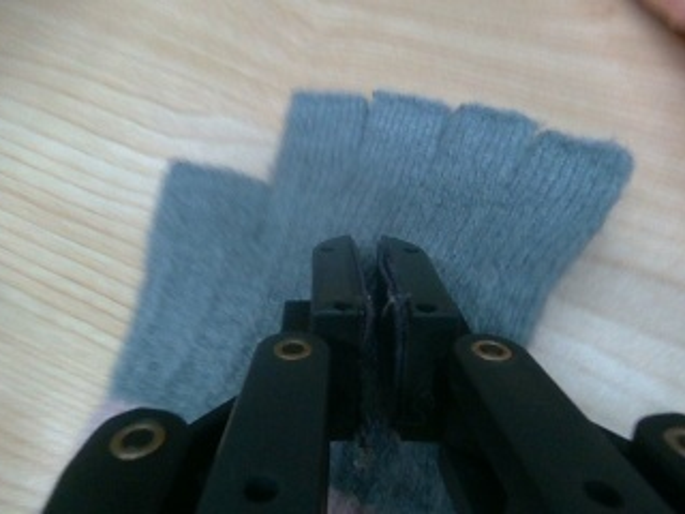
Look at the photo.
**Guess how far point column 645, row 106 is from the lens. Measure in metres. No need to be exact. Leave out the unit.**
0.15

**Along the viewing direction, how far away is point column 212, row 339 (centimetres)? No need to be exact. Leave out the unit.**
9

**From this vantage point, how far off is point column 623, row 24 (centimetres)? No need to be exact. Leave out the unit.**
16

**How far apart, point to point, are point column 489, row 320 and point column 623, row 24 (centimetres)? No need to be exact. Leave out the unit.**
13

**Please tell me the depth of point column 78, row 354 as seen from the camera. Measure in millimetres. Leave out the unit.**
120

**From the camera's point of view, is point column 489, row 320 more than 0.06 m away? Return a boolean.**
true

